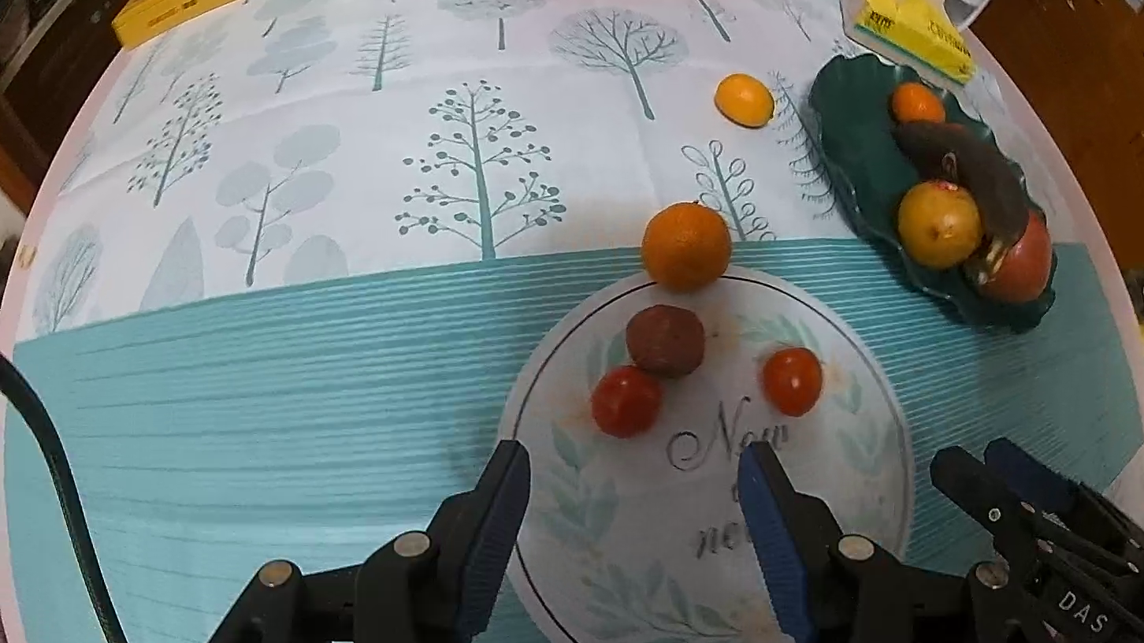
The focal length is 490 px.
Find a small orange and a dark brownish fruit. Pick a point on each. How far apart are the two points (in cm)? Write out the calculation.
Small orange: pixel (743, 101), depth: about 25.9 cm
Dark brownish fruit: pixel (664, 341), depth: about 18.4 cm
Difference in the image plane: about 15.1 cm
Depth difference = 25.9 - 18.4 = 7.5 cm
Straight-line distance = sqrt(difference in the image plane^2 + depth difference^2) = sqrt(15.1^2 + 7.5^2) = 16.9 cm
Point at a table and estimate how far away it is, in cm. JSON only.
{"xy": [237, 349], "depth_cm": 17.4}
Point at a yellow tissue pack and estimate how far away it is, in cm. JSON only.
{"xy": [907, 18], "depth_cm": 32.2}
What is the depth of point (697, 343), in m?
0.189
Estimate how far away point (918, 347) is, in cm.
24.3
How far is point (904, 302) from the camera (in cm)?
25.2
